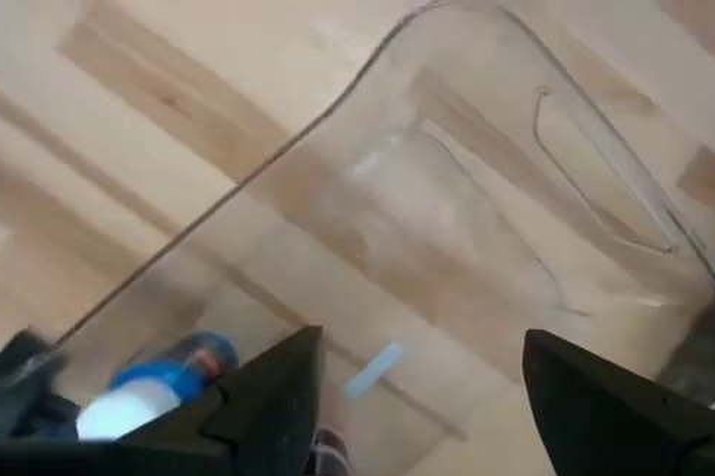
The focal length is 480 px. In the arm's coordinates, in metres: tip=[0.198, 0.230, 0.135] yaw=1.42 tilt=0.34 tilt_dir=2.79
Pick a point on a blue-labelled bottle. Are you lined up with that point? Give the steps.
Blue-labelled bottle: pixel (151, 388)
Going straight down, the gripper lands at: (379, 292)
Offset right in the picture ≈ -0.084 m
Offset up in the picture ≈ -0.025 m
Picture right, in the arm's axes = (cos(yaw), sin(yaw)) = (cos(1.42), sin(1.42)) = (0.150, 0.989)
Picture up, in the arm's axes = (-sin(yaw), cos(yaw)) = (-0.989, 0.150)
Move = offset right × picture right + offset up × picture up = -0.084 × (0.150, 0.989) + (-0.025) × (-0.989, 0.150) = (0.012, -0.087) m
Goal = tip + move = (0.198, 0.230) + (0.012, -0.087) = (0.210, 0.143) m
Distance to move = √(0.012² + (-0.087)²) = 0.088 m
Lined up (within 0.02 m)? 0.088 ≥ 0.02, so no
